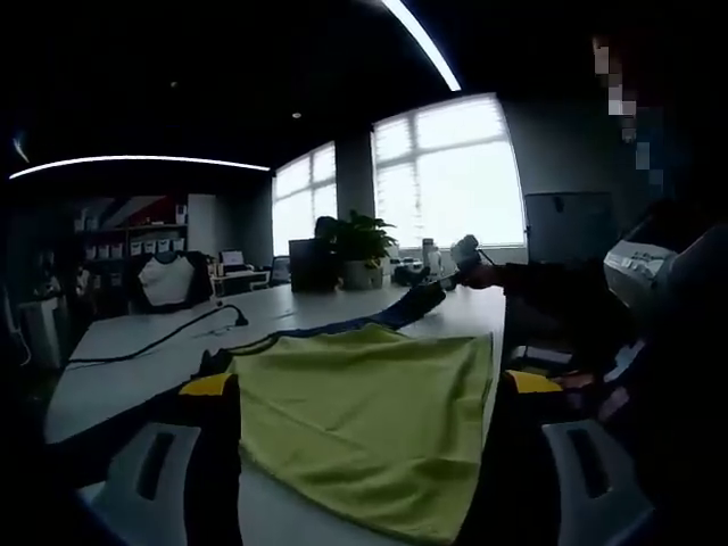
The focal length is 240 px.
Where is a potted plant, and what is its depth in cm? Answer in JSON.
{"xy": [362, 239], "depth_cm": 109.1}
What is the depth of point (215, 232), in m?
4.419
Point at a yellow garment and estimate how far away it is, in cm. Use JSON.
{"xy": [362, 418], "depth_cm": 20.9}
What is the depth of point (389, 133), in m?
2.734
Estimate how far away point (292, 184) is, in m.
3.906
